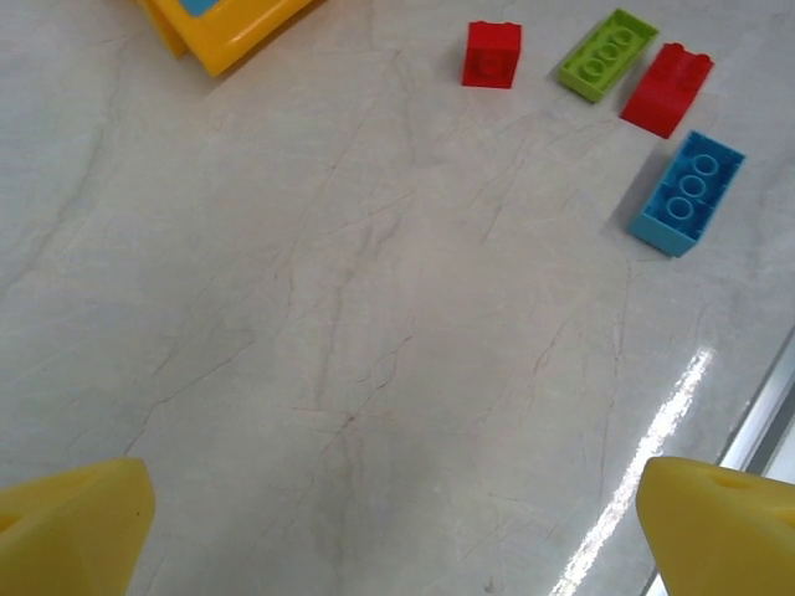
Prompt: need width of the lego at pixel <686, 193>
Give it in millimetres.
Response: 33 millimetres

